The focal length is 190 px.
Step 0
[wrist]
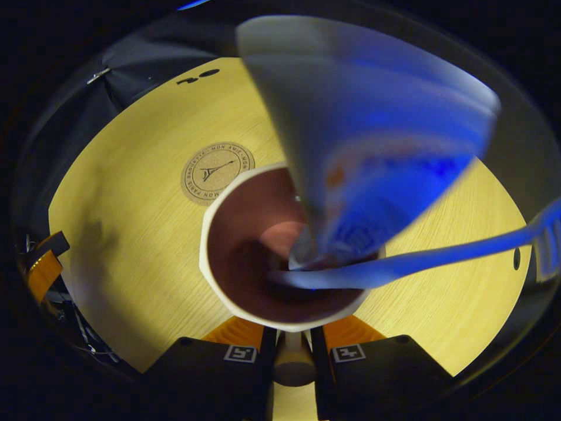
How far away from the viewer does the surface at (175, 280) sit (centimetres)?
approximately 16.0 cm

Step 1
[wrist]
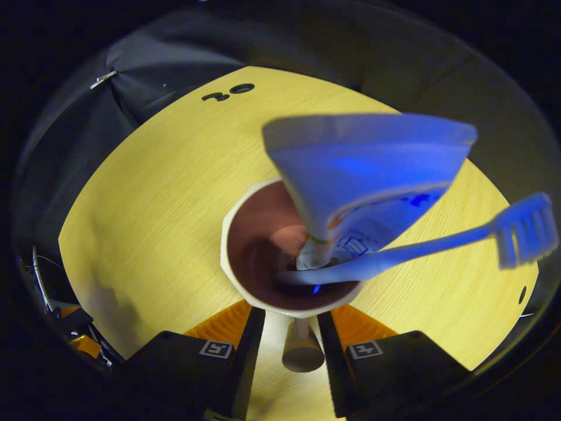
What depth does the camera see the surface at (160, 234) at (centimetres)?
approximately 21.0 cm

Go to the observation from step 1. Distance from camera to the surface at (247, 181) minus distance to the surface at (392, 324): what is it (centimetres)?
approximately 8.8 cm

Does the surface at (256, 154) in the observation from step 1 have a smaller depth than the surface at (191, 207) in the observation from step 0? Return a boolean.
false

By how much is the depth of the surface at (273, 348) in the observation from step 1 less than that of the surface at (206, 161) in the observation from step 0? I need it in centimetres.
7.0 cm

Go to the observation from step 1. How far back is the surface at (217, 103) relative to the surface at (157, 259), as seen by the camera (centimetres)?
approximately 11.9 cm

